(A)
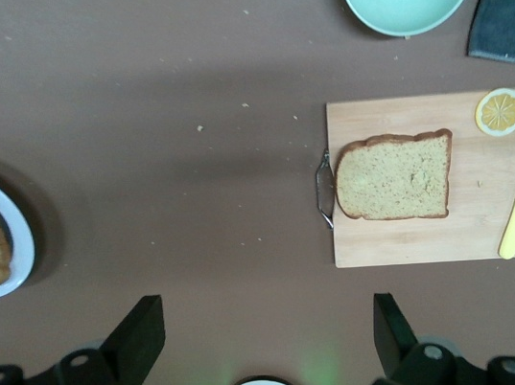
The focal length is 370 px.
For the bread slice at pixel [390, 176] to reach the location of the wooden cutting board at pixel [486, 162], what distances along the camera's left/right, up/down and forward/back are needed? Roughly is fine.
12cm to the right, 2cm up, 1cm forward.
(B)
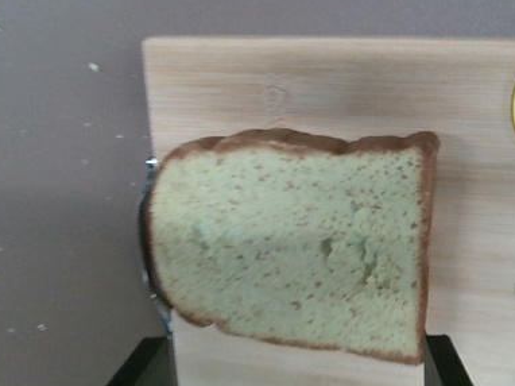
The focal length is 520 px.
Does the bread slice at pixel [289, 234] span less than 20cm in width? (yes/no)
Yes.
